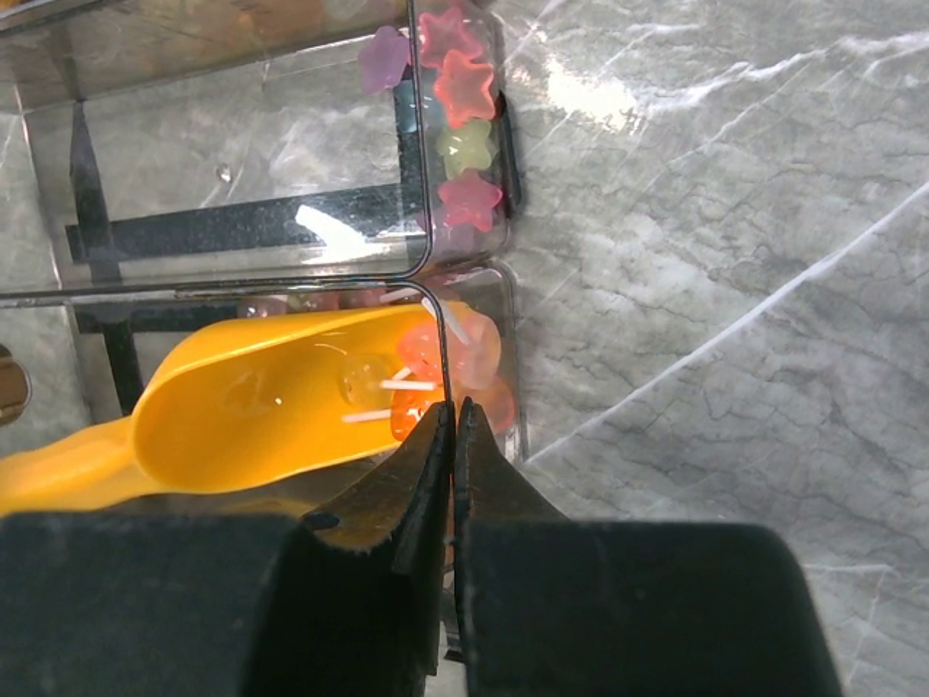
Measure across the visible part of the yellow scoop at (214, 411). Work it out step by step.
Physical span ≈ 5.7 cm
Edges: (204, 329), (224, 490)
Span in the image = √((224 - 204)² + (490 - 329)²) = 162 px
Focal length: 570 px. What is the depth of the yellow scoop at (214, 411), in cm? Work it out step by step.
Distance from the camera = focal length · physical span / span in the image = 570 · 5.7 / 162 = 20.1 cm
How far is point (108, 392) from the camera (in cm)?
27.3
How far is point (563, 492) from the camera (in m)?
0.20
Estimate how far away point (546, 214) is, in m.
0.18
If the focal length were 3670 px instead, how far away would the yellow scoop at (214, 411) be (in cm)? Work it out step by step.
Distance from the camera = focal length · physical span / span in the image = 3670 · 5.7 / 162 = 129.1 cm
